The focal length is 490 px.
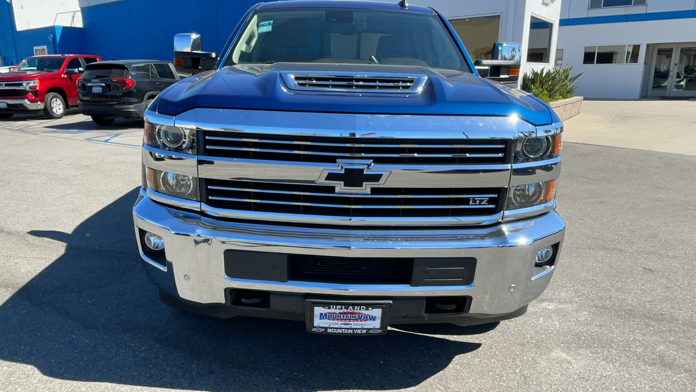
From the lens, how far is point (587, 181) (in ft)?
23.1

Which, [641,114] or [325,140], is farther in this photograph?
[641,114]

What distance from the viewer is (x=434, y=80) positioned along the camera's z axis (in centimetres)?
243

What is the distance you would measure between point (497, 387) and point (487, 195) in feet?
3.20

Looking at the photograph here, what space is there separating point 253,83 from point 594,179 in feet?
20.6

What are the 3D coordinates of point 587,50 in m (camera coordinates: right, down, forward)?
(11.90, -7.22, 24.98)

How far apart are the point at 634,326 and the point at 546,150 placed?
5.03ft

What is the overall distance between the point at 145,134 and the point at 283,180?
804 millimetres

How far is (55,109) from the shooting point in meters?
13.6

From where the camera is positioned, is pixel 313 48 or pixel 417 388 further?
pixel 313 48

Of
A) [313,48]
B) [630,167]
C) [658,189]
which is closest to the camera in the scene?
[313,48]

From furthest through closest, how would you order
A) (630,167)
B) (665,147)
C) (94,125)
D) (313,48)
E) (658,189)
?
1. (94,125)
2. (665,147)
3. (630,167)
4. (658,189)
5. (313,48)

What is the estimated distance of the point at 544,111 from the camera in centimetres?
234

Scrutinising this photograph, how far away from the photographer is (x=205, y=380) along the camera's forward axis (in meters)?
2.39

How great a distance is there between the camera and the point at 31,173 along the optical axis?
6750mm

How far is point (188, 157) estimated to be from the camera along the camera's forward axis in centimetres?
215

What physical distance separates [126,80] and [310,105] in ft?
33.9

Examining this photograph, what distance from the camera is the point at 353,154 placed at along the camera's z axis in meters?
2.07

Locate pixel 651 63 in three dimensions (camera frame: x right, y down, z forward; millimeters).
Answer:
(15166, -6622, 25290)

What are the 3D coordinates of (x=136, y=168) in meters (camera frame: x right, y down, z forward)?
(-3.11, -0.40, 7.12)

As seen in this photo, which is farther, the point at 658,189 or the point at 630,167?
the point at 630,167

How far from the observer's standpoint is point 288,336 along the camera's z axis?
2.81m

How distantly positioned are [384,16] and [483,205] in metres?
2.09
